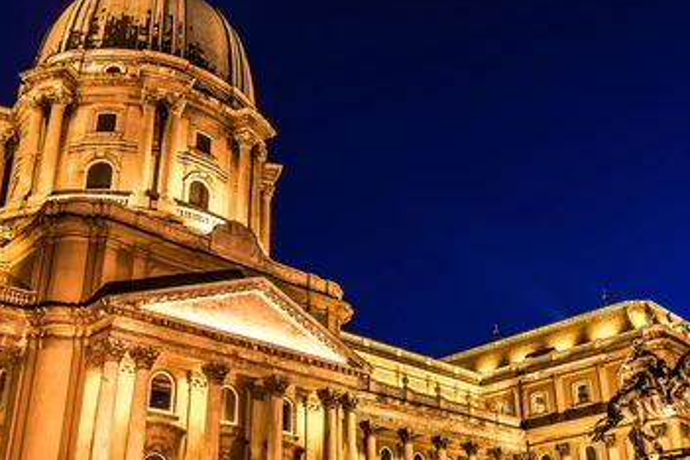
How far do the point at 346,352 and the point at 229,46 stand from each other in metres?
27.0

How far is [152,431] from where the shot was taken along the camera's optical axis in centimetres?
3436

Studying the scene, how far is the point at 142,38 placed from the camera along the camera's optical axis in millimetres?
53817

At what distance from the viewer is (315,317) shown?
43966 mm

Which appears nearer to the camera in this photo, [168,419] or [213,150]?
[168,419]

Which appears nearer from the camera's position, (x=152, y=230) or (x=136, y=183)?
(x=152, y=230)

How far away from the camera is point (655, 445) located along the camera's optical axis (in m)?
17.2

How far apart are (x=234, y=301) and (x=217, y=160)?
55.9ft

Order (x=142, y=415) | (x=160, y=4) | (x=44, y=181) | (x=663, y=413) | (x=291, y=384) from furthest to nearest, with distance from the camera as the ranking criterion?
(x=160, y=4), (x=44, y=181), (x=291, y=384), (x=142, y=415), (x=663, y=413)

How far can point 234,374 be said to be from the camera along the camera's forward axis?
37.1 m

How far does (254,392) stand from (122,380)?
21.9 ft

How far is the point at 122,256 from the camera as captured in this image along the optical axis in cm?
3788

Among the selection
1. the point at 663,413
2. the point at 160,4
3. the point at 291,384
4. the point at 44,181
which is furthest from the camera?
the point at 160,4

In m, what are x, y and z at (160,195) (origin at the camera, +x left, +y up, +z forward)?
(10.43, 1.87, 47.02)

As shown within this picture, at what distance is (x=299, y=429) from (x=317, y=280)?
9012mm

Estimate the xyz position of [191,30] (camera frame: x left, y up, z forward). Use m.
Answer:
(10.19, 13.35, 56.34)

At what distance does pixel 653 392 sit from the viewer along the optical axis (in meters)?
17.6

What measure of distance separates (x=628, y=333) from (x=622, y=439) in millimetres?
8077

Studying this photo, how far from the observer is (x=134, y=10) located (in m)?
55.4

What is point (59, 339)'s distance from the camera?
1339 inches

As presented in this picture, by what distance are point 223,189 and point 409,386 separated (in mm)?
19950

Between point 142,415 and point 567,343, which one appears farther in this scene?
point 567,343

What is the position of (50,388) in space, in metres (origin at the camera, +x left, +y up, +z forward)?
(11.72, -6.39, 32.85)
